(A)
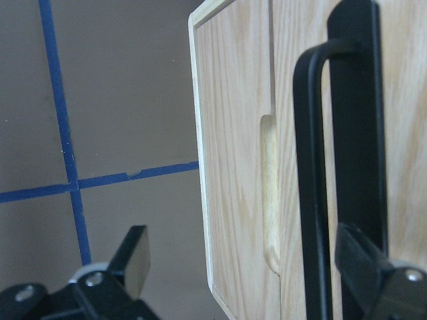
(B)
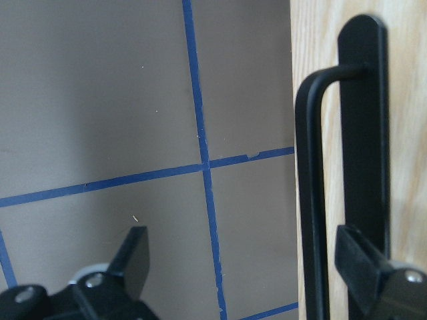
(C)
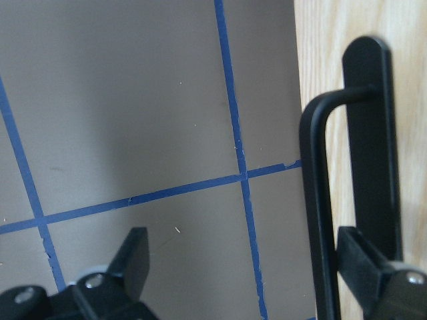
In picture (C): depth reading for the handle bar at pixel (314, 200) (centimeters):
14.0
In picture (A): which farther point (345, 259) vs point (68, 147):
point (68, 147)
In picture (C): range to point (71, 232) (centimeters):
35.9
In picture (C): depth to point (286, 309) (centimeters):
43.9
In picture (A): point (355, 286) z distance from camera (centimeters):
12.3
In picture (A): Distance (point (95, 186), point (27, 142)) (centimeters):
7.7
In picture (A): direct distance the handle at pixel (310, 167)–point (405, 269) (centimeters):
5.4
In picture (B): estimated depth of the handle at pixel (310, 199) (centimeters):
14.0
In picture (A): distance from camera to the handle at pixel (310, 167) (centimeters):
14.2
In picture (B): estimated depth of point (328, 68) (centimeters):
15.0
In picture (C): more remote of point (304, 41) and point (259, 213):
point (259, 213)
